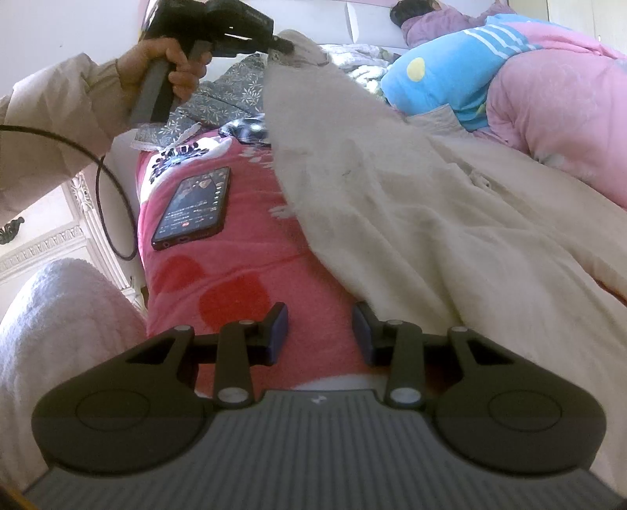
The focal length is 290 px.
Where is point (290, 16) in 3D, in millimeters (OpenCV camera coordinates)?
(-95, -795, 790)

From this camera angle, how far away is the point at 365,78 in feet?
2.50

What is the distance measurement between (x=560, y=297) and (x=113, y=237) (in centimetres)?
85.1

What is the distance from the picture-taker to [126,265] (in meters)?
0.69

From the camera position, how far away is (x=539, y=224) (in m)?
0.20

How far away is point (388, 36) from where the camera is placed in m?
0.94

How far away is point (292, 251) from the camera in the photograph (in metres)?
0.22

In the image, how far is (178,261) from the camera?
0.23m

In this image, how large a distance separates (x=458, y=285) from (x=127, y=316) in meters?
0.31

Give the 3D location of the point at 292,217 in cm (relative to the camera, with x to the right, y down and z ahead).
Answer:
(-2.3, -2.4, 26.6)

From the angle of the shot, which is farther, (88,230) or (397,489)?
(88,230)

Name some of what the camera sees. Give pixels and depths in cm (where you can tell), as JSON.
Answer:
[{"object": "large beige garment", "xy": [431, 216]}, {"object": "black phone", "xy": [194, 207], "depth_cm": 29.7}, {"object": "blue pillow", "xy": [443, 79], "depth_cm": 44.9}, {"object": "cable", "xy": [105, 195]}, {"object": "person", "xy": [443, 17], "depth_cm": 68.9}, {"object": "pink blanket", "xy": [234, 283], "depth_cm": 19.9}]

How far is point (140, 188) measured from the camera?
0.49 metres

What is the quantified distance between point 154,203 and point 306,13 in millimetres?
916

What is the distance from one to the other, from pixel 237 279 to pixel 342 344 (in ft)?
0.30

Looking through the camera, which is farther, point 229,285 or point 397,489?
point 229,285

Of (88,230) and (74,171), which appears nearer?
(74,171)

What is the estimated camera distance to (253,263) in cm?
21.6
